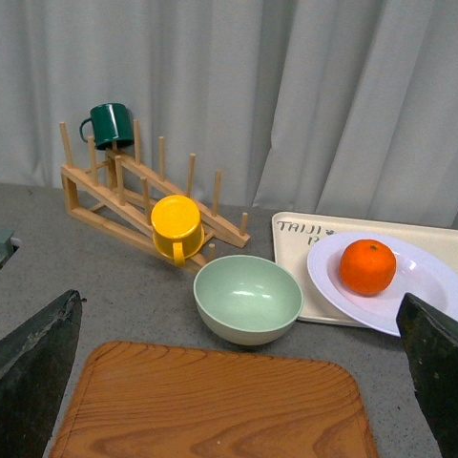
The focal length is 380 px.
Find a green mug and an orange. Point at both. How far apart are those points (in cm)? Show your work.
Green mug: at (111, 123), depth: about 67.7 cm
Orange: at (367, 264), depth: about 51.7 cm
Difference across the image: about 45.5 cm
Depth difference = 67.7 - 51.7 = 16.0 cm
Straight-line distance = sqrt(difference across the image^2 + depth difference^2) = sqrt(45.5^2 + 16.0^2) = 48.2 cm
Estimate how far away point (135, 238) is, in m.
0.629
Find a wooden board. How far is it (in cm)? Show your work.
Location: (147, 400)
Edges: (72, 399), (360, 399)
Span in pixels = 360 - 72 = 288 px
True span: about 30.4 cm
Distance = focal length * true span / span in pixels = 380 * 30.4 / 288 = 40.1 cm
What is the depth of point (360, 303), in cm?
54.5
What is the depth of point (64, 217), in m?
0.703
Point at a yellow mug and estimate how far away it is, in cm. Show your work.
Location: (178, 236)
Edges: (170, 196), (184, 263)
Span in pixels = sqrt((184 - 170)^2 + (263 - 196)^2) = 68 px
True span: about 9.4 cm
Distance = focal length * true span / span in pixels = 380 * 9.4 / 68 = 52.5 cm
